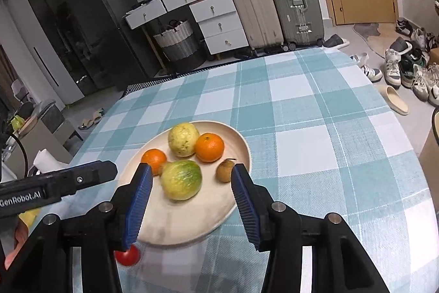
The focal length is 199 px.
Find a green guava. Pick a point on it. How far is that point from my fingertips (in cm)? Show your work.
Where the fingertips would meet: pixel (193, 175), depth ≈ 12.9 cm
Green guava: pixel (181, 179), depth ≈ 23.0 cm
Forward = object depth − fingertip depth = 23.0 − 12.9 = 10.1 cm
Right of the fingertips ≈ -1.3 cm
Down from the fingertips ≈ 3.3 cm
Straight-line distance = √(forward² + right² + down²) = √(10.1² + (-1.3)² + 3.3²) = 10.7 cm
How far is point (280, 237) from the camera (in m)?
0.061
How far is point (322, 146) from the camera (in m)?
0.222
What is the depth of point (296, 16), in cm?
124.9
